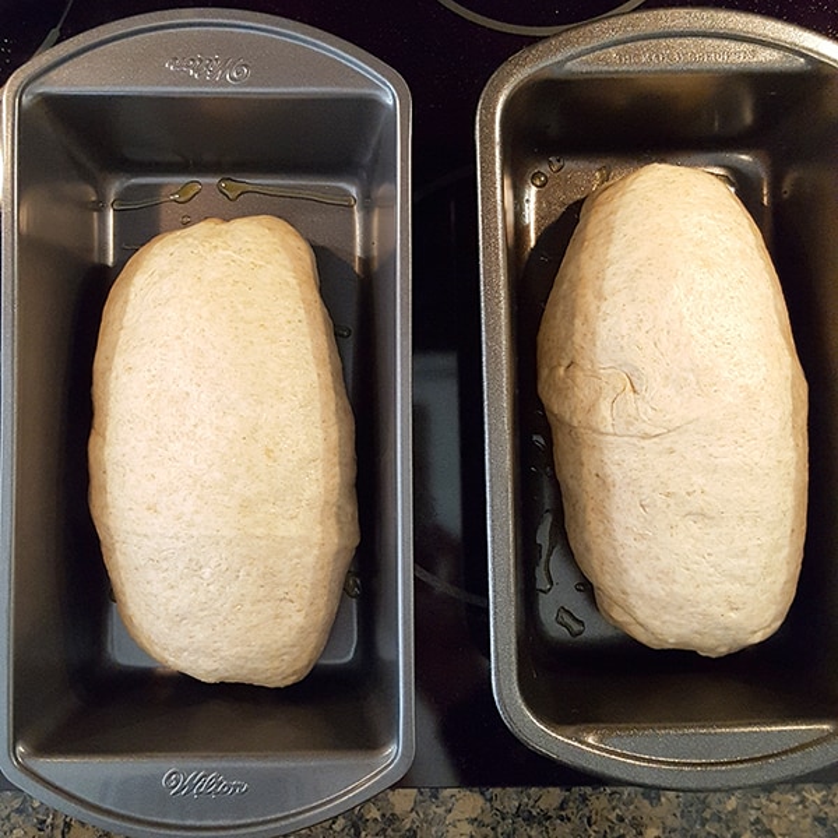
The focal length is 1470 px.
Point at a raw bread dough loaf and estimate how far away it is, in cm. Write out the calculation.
Location: (676, 412)
Edges: (651, 165), (710, 655)
Size in pixels = sqrt((710 - 651)**2 + (655 - 165)**2) = 494 px
Physical size ~ 18.0 cm
Distance from the camera = focal length * physical size / size in pixels = 1470 * 18.0 / 494 = 53.6 cm
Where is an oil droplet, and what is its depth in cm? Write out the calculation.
Location: (282, 192)
Edges: (217, 186), (355, 200)
Size in pixels = sqrt((355 - 217)**2 + (200 - 186)**2) = 139 px
Physical size ~ 5.6 cm
Distance from the camera = focal length * physical size / size in pixels = 1470 * 5.6 / 139 = 59.2 cm
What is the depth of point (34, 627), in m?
0.526
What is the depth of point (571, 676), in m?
0.561
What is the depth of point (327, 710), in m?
0.550
